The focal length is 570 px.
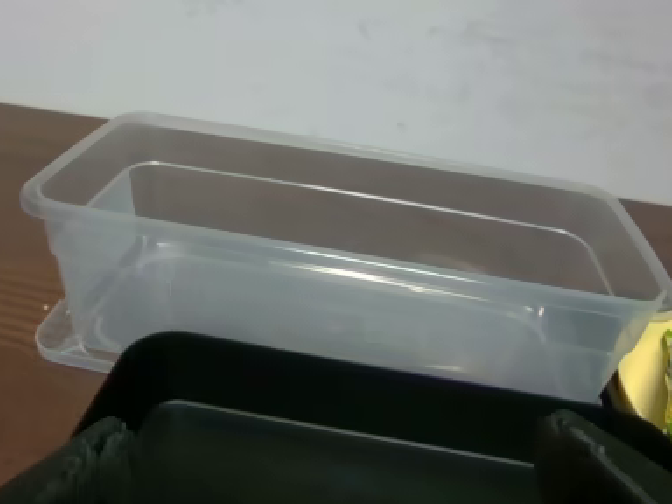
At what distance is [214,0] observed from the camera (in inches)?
20.76

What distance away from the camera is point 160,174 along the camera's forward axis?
0.409 metres

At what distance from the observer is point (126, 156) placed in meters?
0.381

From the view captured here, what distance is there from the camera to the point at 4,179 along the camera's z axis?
1.577 feet

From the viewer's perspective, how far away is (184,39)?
1.800 ft

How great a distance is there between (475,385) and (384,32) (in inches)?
14.42

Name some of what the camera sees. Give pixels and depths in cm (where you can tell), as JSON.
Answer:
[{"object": "black tray", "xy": [345, 436], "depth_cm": 30.1}, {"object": "clear tub", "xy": [345, 270]}]

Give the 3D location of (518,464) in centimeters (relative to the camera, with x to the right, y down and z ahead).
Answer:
(9.6, 11.2, 30.1)

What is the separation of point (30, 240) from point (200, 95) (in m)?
0.240

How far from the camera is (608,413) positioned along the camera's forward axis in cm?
28.6

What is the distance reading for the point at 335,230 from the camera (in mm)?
421

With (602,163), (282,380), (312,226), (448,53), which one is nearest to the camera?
(282,380)

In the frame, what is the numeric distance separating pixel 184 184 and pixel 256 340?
15.3cm

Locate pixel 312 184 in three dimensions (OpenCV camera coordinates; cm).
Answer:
(-1.7, -4.8, 40.4)

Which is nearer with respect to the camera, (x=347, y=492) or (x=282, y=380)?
(x=347, y=492)

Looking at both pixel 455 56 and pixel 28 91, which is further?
pixel 28 91

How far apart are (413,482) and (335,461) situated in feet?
0.132

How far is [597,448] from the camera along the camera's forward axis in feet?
0.258
